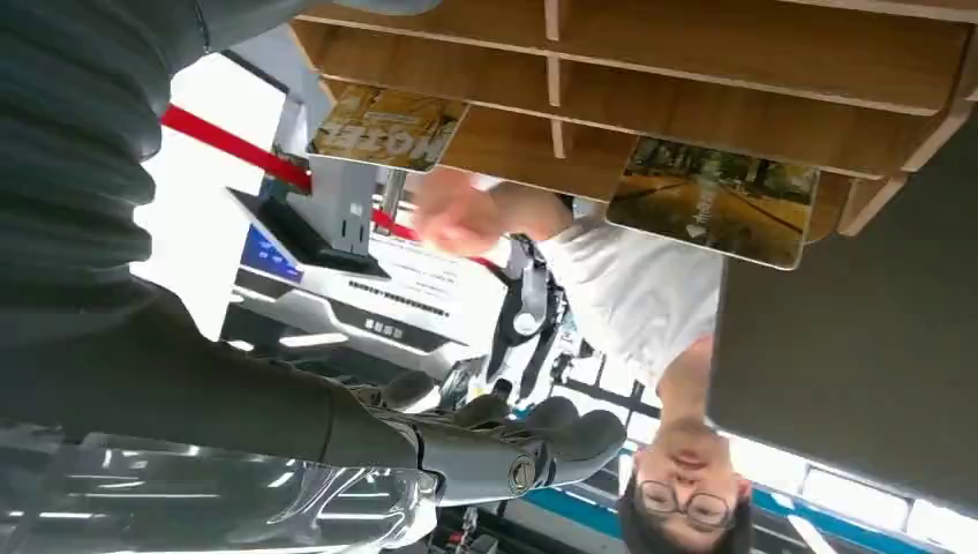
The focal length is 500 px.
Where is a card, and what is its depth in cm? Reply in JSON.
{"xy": [721, 201], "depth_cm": 14.7}
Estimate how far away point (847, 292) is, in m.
0.190
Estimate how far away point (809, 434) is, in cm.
16.7
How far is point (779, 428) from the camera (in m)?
0.169
